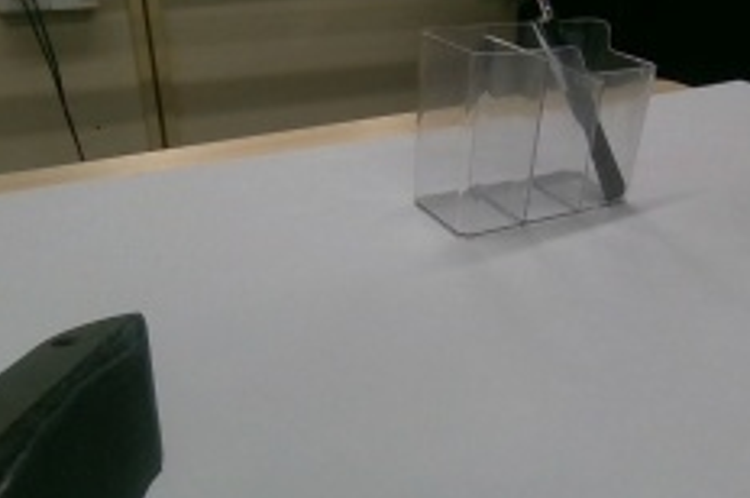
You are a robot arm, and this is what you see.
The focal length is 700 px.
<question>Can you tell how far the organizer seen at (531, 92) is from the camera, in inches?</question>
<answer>14.1</answer>
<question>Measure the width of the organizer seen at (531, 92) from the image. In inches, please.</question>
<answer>5.2</answer>
